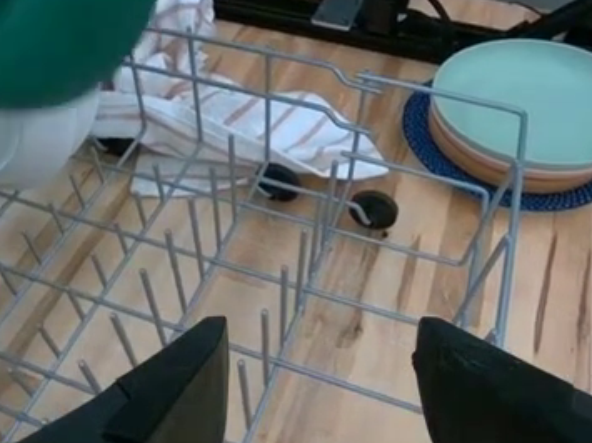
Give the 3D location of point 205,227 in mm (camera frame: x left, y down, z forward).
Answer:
(85, 6, 500)

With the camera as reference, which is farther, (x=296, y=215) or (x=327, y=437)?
(x=296, y=215)

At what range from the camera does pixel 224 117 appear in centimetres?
51.4

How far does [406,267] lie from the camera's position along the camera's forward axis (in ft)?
1.580

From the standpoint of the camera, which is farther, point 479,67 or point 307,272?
point 479,67

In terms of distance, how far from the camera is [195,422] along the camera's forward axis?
0.252ft

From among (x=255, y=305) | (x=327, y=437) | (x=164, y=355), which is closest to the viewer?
(x=164, y=355)

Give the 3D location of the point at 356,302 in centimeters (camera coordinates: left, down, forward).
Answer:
(-4.9, 6.7, 44.8)

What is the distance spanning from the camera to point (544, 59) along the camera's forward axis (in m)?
0.590

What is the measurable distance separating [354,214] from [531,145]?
191 millimetres

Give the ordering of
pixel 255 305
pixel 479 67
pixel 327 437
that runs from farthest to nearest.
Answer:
pixel 479 67, pixel 255 305, pixel 327 437

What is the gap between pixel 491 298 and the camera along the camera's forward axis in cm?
46.4

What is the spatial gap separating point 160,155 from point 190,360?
0.472 metres

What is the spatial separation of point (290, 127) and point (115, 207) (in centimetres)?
18.6

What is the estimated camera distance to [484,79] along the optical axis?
0.587 metres

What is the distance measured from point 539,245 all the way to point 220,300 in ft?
0.960

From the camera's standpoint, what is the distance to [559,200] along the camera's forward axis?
51.9 centimetres

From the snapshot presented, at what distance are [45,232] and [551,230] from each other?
1.533 ft

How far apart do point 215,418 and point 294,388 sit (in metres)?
0.327

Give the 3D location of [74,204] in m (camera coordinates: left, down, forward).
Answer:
(0.213, -0.017, 0.505)

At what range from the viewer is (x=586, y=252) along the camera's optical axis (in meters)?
0.502

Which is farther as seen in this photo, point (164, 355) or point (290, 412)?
point (290, 412)

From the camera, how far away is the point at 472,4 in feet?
2.542
